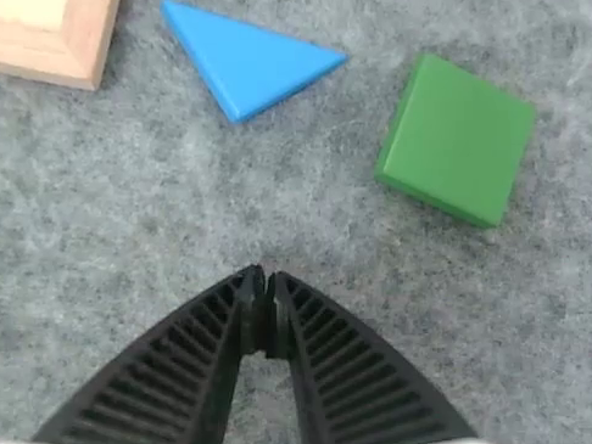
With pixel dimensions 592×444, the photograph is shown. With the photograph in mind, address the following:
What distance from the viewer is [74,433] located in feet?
0.266

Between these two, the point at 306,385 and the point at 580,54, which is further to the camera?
the point at 580,54

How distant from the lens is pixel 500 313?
0.152 metres

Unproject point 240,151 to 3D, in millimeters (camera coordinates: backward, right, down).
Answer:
(-142, -14, -18)

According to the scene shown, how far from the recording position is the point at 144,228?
0.449ft

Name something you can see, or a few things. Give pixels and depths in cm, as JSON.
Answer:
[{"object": "light blue triangle", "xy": [250, 63], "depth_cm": 13.6}, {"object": "green square", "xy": [457, 140], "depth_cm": 14.3}]

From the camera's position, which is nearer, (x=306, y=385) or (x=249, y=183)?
(x=306, y=385)

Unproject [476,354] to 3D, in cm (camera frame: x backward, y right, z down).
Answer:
(-15.0, 4.9, 3.6)

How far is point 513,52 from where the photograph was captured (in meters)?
0.159

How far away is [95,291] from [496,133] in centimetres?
11.0

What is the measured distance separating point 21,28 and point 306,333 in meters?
0.096

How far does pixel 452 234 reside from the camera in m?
0.151

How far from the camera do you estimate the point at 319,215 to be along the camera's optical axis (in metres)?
0.145

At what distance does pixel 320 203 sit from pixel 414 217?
27 millimetres

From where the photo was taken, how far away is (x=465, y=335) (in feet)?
0.491

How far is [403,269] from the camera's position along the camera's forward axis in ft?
0.486

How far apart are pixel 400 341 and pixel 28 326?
0.091 meters

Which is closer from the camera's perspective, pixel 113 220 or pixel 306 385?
pixel 306 385
